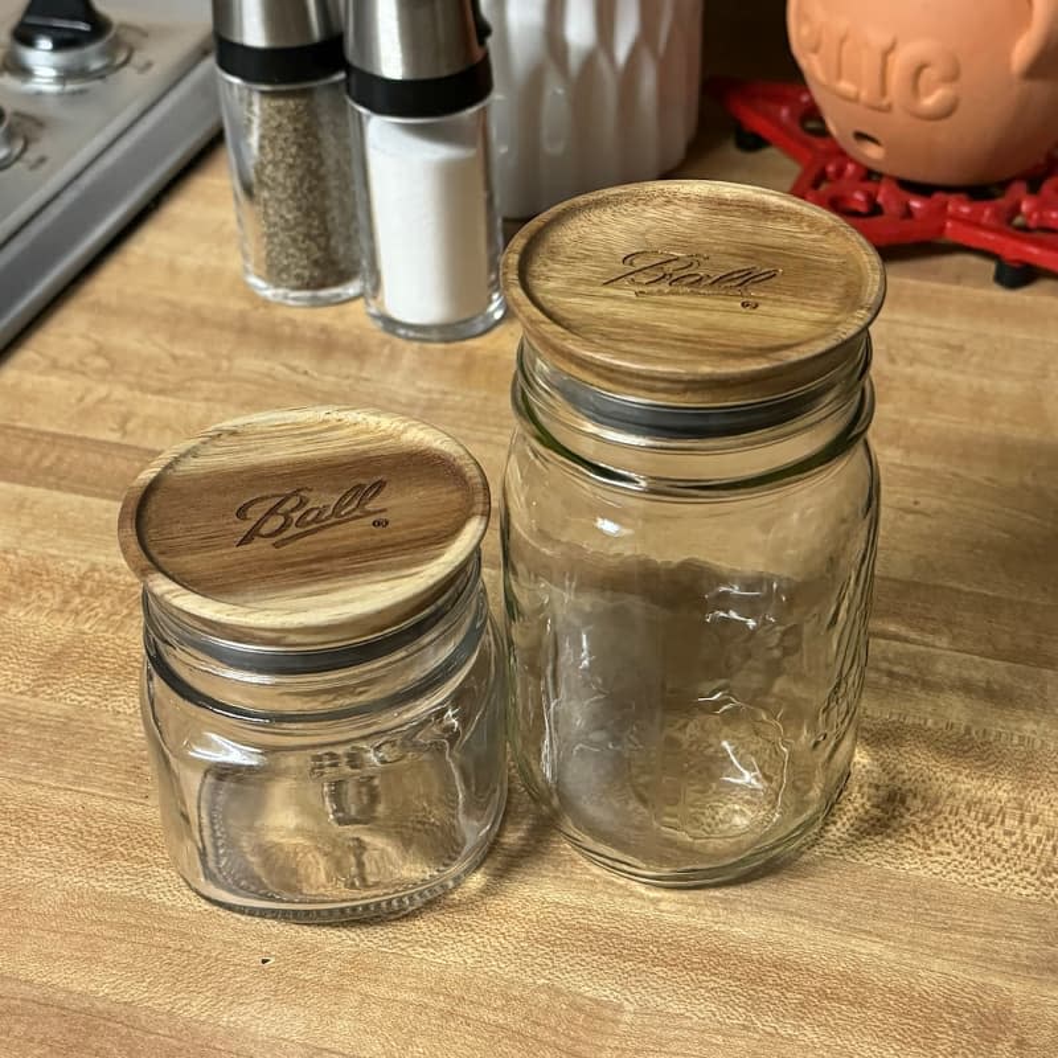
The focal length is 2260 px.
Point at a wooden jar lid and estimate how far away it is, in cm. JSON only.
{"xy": [693, 291], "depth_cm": 55.4}
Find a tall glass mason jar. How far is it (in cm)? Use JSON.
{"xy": [692, 520], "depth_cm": 59.7}
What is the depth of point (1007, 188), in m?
0.88
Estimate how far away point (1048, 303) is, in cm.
83.6
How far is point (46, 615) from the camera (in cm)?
70.6
